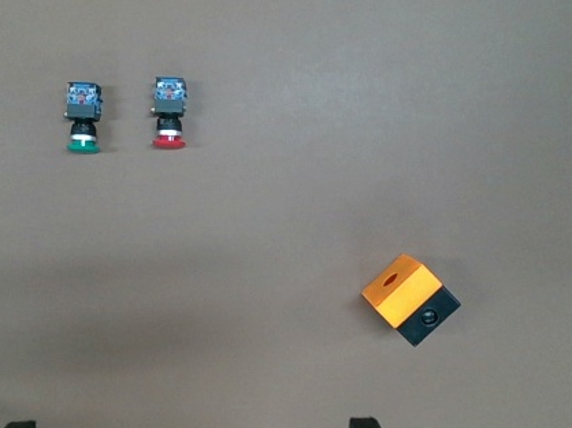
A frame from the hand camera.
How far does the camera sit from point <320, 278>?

66.8 cm

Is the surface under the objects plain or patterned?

Plain, with no pattern

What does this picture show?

Two push-button switches, one green and one red, and an orange and black box lie on a plain grey-brown surface.

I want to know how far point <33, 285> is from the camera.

63.5 cm

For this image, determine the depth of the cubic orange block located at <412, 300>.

60.0 cm

